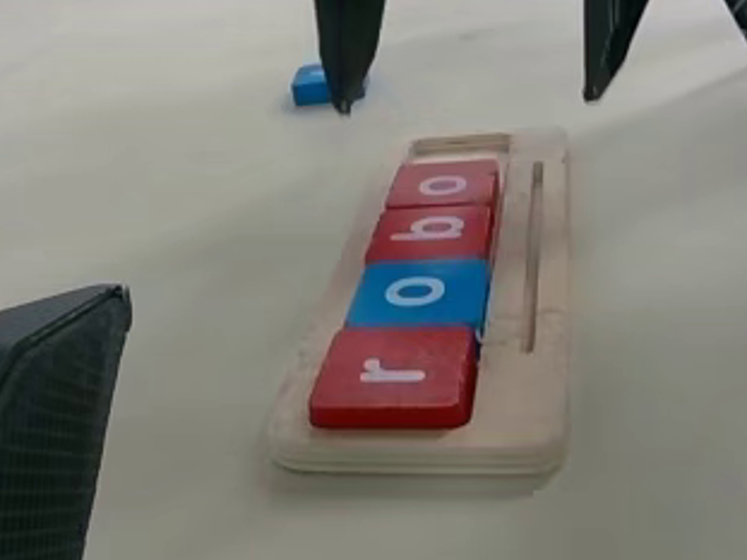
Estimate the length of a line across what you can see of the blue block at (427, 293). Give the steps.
Actual size ≈ 3.2 cm
Edge pixels: (355, 289), (485, 297)
Size in the image = √((485 − 355)² + (297 − 289)²) = 130 px
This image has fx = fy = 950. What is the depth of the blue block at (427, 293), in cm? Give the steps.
Depth = focal length × actual size / size in the image = 950 × 3.2 / 130 = 23.4 cm
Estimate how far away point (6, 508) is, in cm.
6.9
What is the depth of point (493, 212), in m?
0.267
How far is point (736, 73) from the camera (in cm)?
33.9
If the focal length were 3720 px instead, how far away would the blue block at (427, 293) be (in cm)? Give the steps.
Depth = focal length × actual size / size in the image = 3720 × 3.2 / 130 = 91.6 cm
